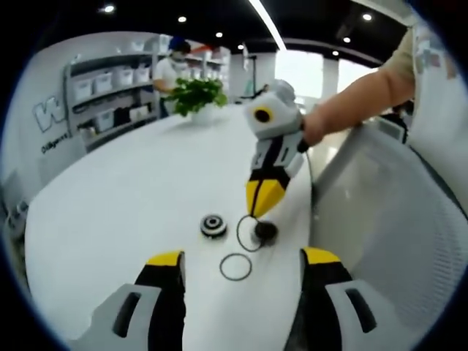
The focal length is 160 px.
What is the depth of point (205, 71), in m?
2.793
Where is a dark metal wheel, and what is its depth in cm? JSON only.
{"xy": [265, 232], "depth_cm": 21.9}
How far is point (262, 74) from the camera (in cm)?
414.8
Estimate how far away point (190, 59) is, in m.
2.353
